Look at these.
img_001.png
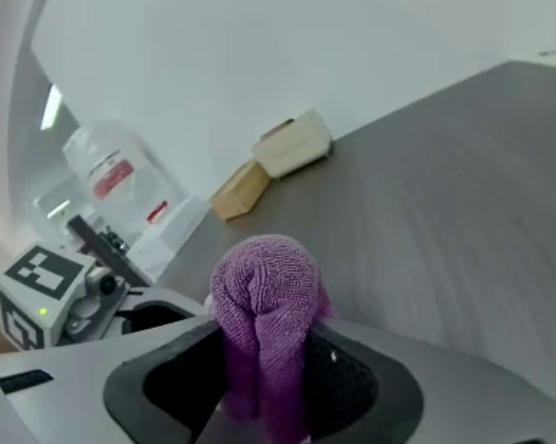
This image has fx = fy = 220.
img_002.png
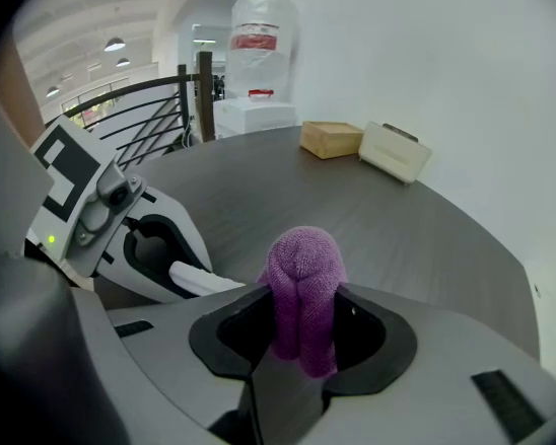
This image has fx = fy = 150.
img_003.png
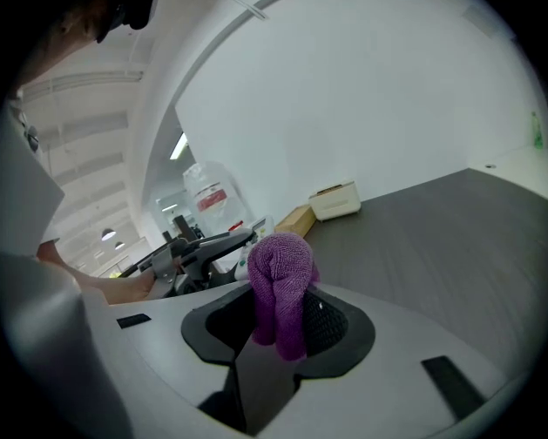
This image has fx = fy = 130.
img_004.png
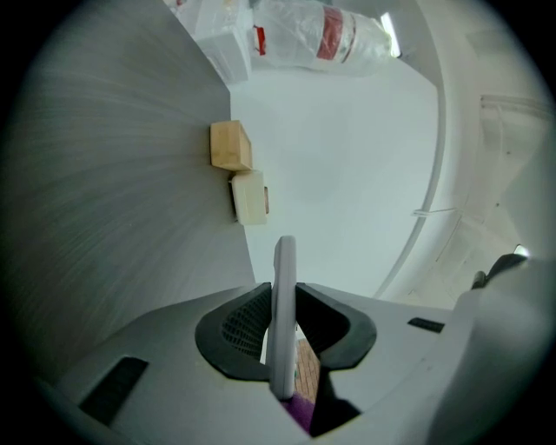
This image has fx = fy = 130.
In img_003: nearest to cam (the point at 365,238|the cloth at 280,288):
the cloth at 280,288
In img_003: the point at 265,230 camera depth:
19cm
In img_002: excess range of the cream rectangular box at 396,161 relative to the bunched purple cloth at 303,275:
24cm
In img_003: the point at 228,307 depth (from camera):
7cm
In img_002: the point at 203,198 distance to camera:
28cm
